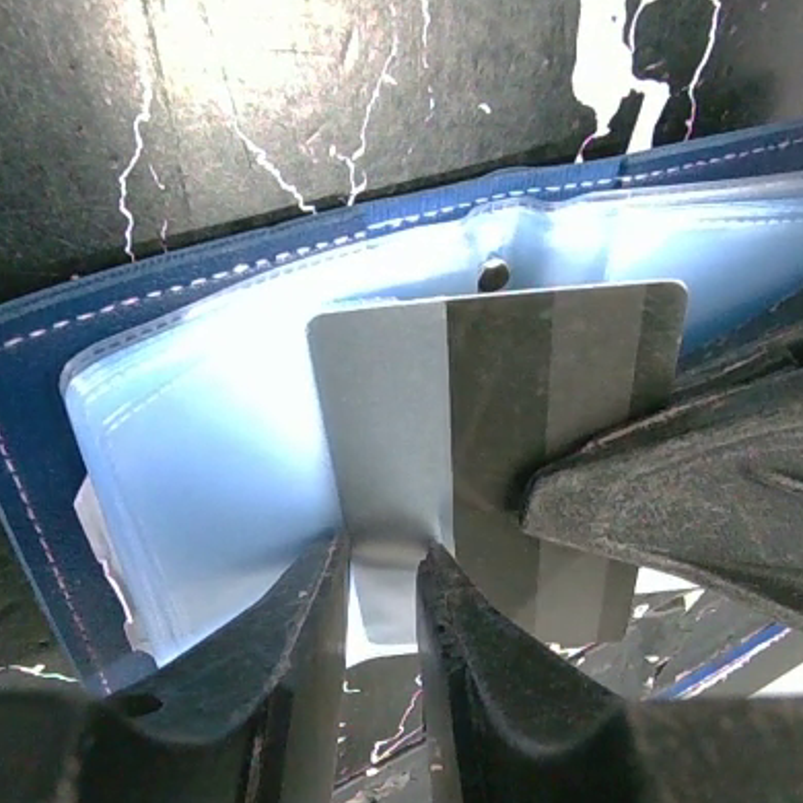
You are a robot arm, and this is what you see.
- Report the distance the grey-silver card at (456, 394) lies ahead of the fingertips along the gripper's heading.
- 0.6 centimeters from the fingertips.
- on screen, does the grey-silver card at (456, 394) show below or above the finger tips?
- In the camera image, the grey-silver card at (456, 394) is above the finger tips.
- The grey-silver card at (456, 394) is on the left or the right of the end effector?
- I'm going with right.
